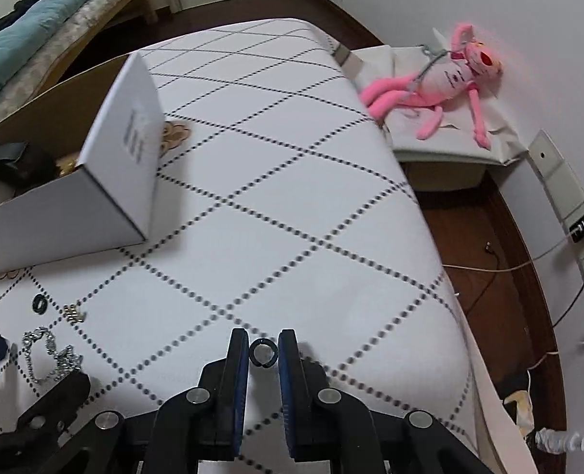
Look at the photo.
From where the camera sits, does the point at (x=46, y=67) lie nearer than the point at (x=384, y=240)? (yes/no)
No.
Depth to the point at (x=89, y=40), please. Measure in cm.
~75.5 centimetres.
How far into the scene is the point at (x=66, y=385), counting from the camera, in cm?
~10.0 centimetres.
